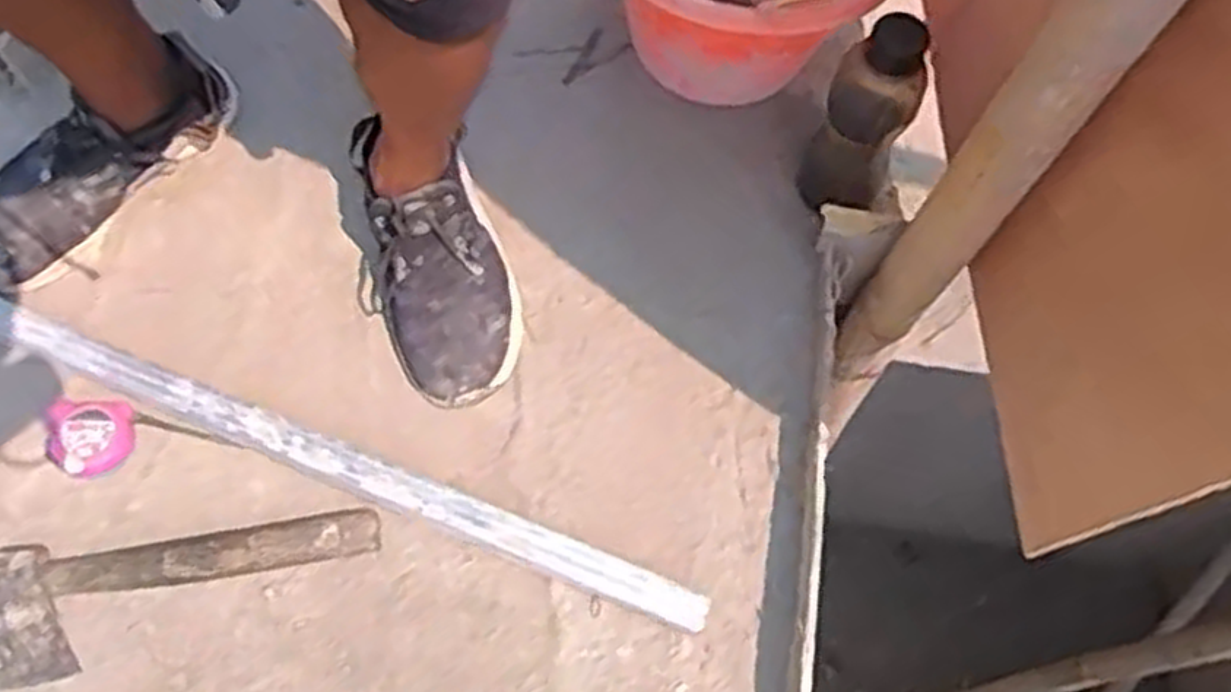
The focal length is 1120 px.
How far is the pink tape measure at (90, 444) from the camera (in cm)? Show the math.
Edge pixels: (45, 440), (136, 440)
Real size ≈ 7.9 cm
Apparent size = 136 − 45 = 91 px
Distance = focal length × real size ÷ apparent size = 1120 × 7.9 ÷ 91 = 97.2 cm
